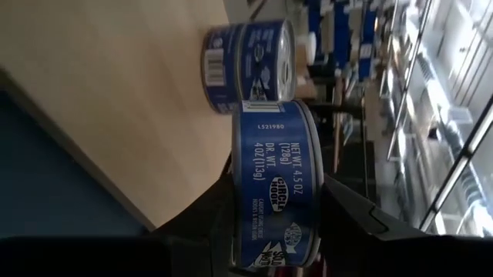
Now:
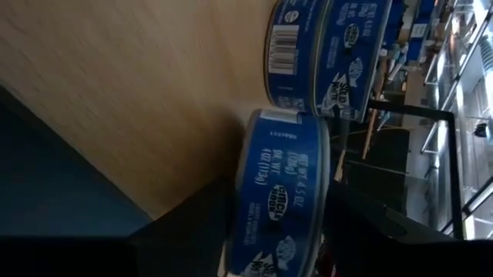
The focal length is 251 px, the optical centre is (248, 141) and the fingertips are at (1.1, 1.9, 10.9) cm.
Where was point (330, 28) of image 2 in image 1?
[245, 49]
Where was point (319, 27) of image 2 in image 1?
[237, 49]
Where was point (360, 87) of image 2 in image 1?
[271, 88]
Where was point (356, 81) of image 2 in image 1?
[268, 84]
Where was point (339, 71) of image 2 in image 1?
[254, 78]
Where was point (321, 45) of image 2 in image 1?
[240, 61]
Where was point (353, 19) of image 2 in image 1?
[259, 42]
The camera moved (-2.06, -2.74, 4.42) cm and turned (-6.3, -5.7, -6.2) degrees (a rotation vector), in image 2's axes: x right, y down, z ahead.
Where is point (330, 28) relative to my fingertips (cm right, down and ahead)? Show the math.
In image 1: (245, 49)
Lens distortion: small
Without the rotation = (245, 49) rotated by (6.3, 5.7, 6.2) degrees = (283, 17)
Disparity in x = 283 - 330 = -47 px
Pixels from centre = 283 - 248 = 35 px
Depth = (focal length * move right - pixels from centre * move ahead) / disparity = (251 * (-2.06) - 35 * 4.42) / (-47) = (-517.06 - 154.7) / (-47) = -671.76 / (-47) = 14.3 cm
Right of the camera = (x - centre x) * depth / focal length = (330 - 248) * 14.3 / 251 = 4.7 cm
Down from the camera = (y - centre y) * depth / focal length = (28 - 141) * 14.3 / 251 = -6.4 cm
From the fingertips = (right, down, depth) - fingertips = (4.7, -6.4, 14.3) - (1.1, 1.9, 10.9) = (3.6, -8.3, 3.4) cm
Would the fingertips close on that exact spot? no
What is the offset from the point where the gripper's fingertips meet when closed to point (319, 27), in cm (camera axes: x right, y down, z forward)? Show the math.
In image 1: (237, 49)
Lens distortion: small
Without the rotation = (237, 49) rotated by (6.3, 5.7, 6.2) degrees = (274, 17)
Disparity in x = 274 - 319 = -45 px
Pixels from centre = 274 - 248 = 26 px
Depth = (focal length * move right - pixels from centre * move ahead) / disparity = (251 * (-2.06) - 26 * 4.42) / (-45) = (-517.06 - 114.92) / (-45) = -631.98 / (-45) = 14.0 cm
Right of the camera = (x - centre x) * depth / focal length = (319 - 248) * 14.0 / 251 = 4.0 cm
Down from the camera = (y - centre y) * depth / focal length = (27 - 141) * 14.0 / 251 = -6.4 cm
From the fingertips = (right, down, depth) - fingertips = (4.0, -6.4, 14.0) - (1.1, 1.9, 10.9) = (2.9, -8.3, 3.1) cm
Would the fingertips close on that exact spot? no
